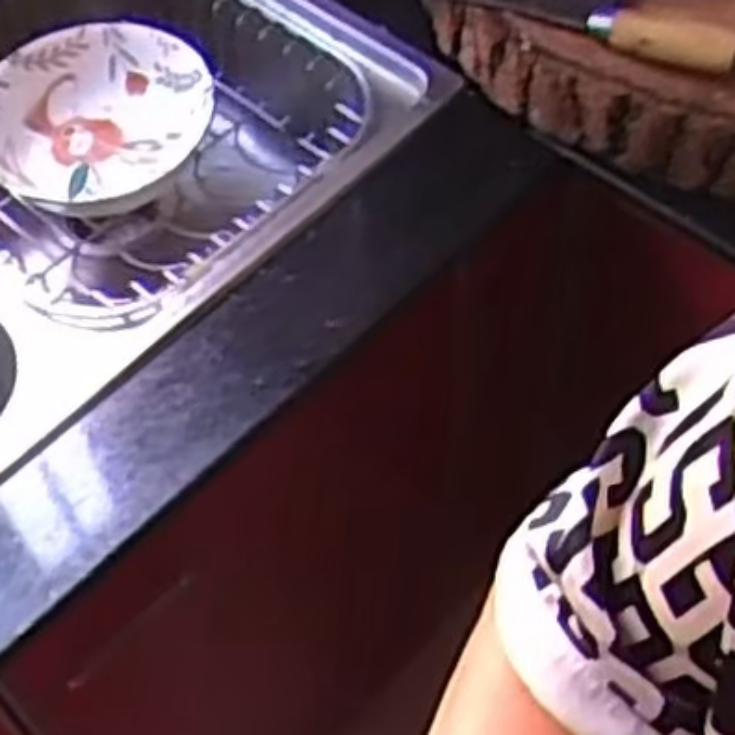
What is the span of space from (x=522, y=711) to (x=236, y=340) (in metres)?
0.398

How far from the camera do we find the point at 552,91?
2.592 feet

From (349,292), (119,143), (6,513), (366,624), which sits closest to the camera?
(6,513)

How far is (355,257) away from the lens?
2.590ft

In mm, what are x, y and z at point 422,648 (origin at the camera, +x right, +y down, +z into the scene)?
(57, 297, 1329)

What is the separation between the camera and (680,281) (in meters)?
1.152

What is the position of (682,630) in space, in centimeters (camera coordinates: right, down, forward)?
(8.7, 7.3, 35.5)

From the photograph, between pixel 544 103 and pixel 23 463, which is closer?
pixel 23 463

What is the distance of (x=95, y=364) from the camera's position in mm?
765

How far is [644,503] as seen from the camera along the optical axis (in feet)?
1.208

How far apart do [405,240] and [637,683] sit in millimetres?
461

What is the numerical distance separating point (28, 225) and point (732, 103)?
515mm

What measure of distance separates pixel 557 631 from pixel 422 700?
100.9 cm

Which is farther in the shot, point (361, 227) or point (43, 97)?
point (43, 97)

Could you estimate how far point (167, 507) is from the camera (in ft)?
2.299

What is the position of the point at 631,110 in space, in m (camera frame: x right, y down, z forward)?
(0.161, -0.157, 0.772)

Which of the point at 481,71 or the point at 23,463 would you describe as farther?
the point at 481,71

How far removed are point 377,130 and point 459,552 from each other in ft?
1.739

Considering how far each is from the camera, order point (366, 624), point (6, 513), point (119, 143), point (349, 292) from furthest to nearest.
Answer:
point (366, 624), point (119, 143), point (349, 292), point (6, 513)

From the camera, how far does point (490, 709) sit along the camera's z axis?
40.0 centimetres

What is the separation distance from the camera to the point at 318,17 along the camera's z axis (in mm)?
909

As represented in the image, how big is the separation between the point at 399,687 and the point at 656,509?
3.390ft

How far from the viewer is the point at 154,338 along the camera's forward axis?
2.514 ft
